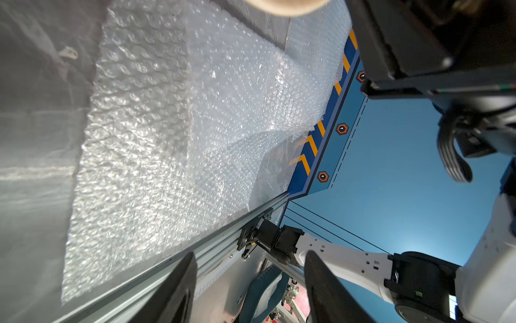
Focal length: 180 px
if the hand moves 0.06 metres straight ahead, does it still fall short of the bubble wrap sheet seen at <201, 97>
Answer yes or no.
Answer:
Yes.
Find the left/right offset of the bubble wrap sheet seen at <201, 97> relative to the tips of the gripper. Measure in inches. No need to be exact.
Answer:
Left by 2 inches.
